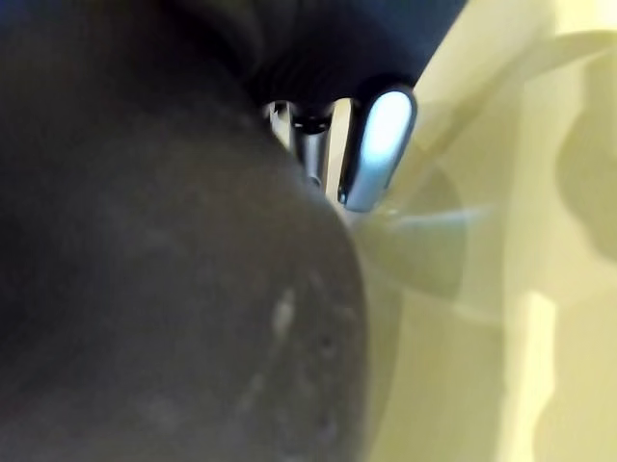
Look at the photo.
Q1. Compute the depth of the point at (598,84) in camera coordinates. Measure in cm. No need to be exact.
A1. 13 cm

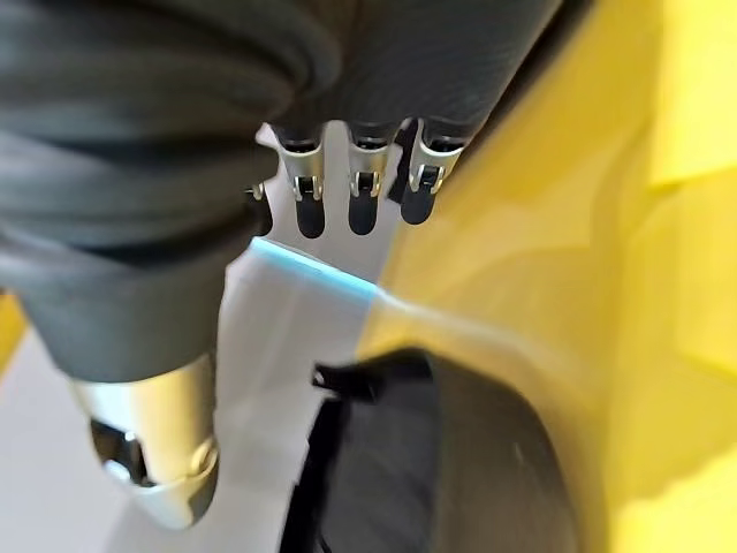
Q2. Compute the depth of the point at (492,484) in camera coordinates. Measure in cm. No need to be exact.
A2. 11 cm

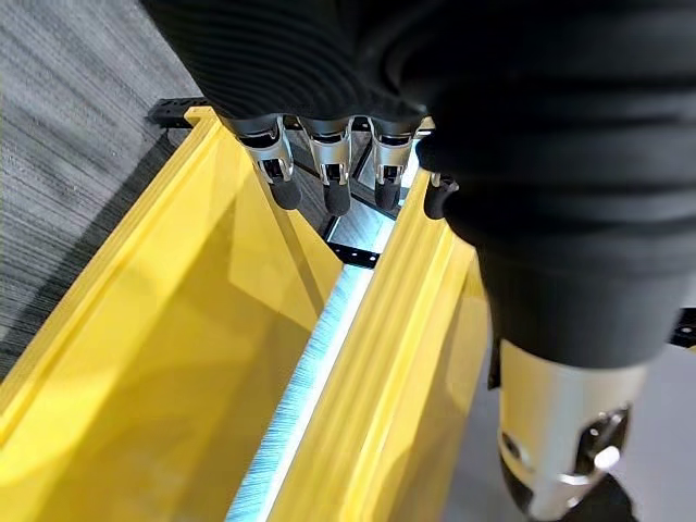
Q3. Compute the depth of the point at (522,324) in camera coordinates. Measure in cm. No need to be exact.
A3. 6 cm

